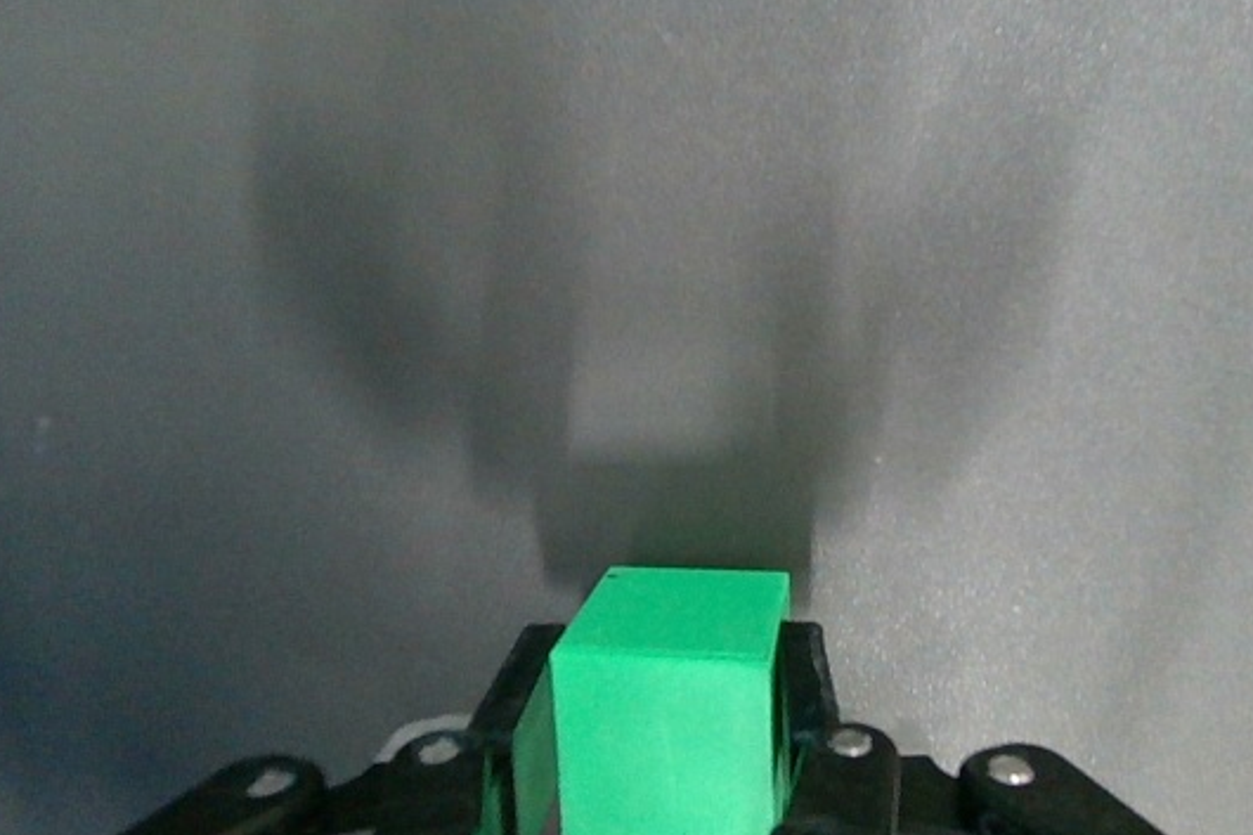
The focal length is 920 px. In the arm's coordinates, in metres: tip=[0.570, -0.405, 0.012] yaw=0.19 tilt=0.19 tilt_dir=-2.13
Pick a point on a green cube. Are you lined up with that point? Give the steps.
Green cube: at (672, 713)
Going straight down, the gripper lands at: (673, 716)
Offset right in the image ~ 0.006 m
Offset up in the image ~ 0.018 m
Image right, in the arm's axes = (cos(yaw), sin(yaw)) = (cos(0.19), sin(0.19)) = (0.982, 0.189)
Image up, in the arm's axes = (-sin(yaw), cos(yaw)) = (-0.189, 0.982)
Move = offset right * image right + offset up * image up = 0.006 * (0.982, 0.189) + 0.018 * (-0.189, 0.982) = (0.002, 0.019) m
Goal = tip + move = (0.570, -0.405) + (0.002, 0.019) = (0.572, -0.386) m
Distance to move = sqrt(0.002**2 + 0.019**2) = 0.019 m
Lined up (within 0.02 m)? 0.019 < 0.02, so yes
